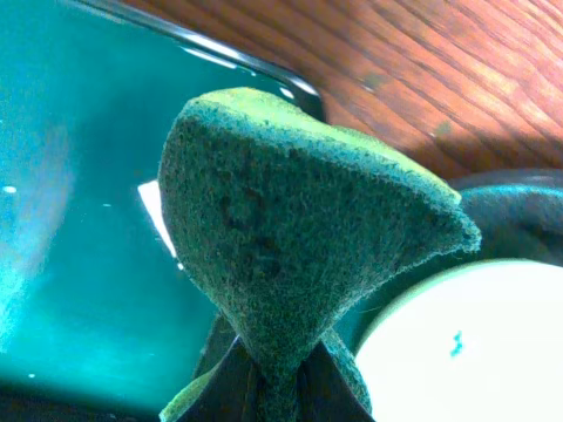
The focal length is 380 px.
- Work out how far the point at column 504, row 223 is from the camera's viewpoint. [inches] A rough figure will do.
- I'd say 9in.
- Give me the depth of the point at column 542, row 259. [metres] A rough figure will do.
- About 0.25m.
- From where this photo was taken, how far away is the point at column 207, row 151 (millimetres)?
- The depth is 80mm.
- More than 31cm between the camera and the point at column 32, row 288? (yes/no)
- No
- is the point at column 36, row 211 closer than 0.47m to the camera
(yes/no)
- Yes
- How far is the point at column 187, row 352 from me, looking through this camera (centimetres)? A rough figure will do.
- Around 26cm.
